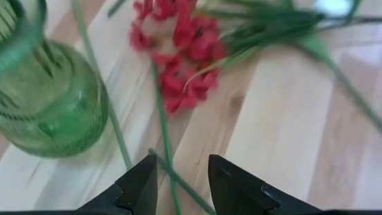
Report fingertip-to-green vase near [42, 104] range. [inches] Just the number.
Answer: 3.0
